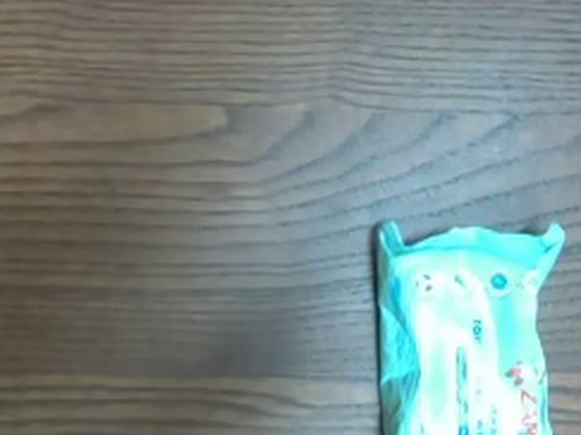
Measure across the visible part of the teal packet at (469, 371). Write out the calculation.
Physical span ~ 7.0 cm
Edge pixels: (381, 371), (546, 371)
Apparent span = 546 - 381 = 165 px
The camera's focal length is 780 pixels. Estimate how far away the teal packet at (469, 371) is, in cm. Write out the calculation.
Depth = focal length * physical span / apparent span = 780 * 7.0 / 165 = 33.1 cm
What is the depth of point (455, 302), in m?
0.332
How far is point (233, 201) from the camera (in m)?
0.352
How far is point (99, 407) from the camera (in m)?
0.352
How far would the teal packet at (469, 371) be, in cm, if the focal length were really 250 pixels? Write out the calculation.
Depth = focal length * physical span / apparent span = 250 * 7.0 / 165 = 10.6 cm
